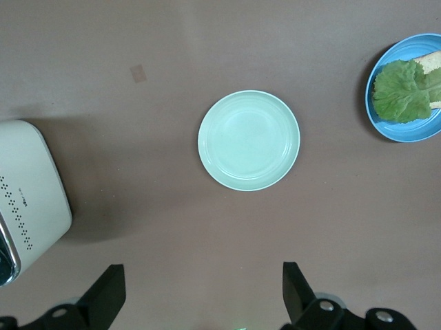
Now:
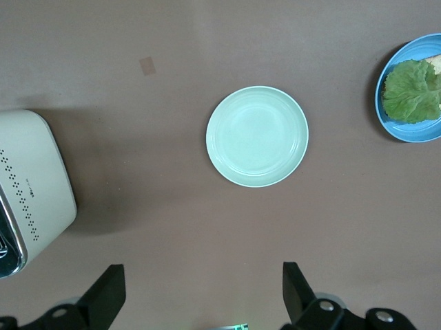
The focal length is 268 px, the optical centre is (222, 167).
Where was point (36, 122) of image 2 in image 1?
[29, 131]
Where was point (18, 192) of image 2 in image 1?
[11, 202]
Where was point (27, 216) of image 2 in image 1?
[20, 225]
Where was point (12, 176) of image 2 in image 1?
[4, 186]
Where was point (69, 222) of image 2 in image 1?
[65, 230]
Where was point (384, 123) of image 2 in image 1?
[376, 123]
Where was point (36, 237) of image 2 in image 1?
[30, 246]
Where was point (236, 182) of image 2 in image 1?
[229, 186]
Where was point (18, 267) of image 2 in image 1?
[12, 277]
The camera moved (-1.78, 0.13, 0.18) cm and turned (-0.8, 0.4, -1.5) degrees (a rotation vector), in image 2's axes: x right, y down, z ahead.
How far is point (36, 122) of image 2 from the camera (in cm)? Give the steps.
Match in image 1: (29, 131)
Lens distortion: small
Corrected for the turn = (29, 131) rotated by (0.8, -0.4, 1.5) degrees = (27, 122)
Disparity in x = 27 - 36 = -9 px, too small to triangulate
Depth ≈ 47.5 cm
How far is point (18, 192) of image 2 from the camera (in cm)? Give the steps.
Match in image 1: (11, 202)
Lens distortion: small
Corrected for the turn = (11, 202) rotated by (0.8, -0.4, 1.5) degrees = (7, 193)
Disparity in x = 7 - 18 = -11 px
Pixels from centre = 7 - 222 = -215 px
Depth = (focal length × move right - pixels from centre × move ahead) / disparity = (268 × (-1.78) - (-215) × 0.18) / (-11) = (-477.04 - (-38.7)) / (-11) = -438.34 / (-11) = 39.8 cm
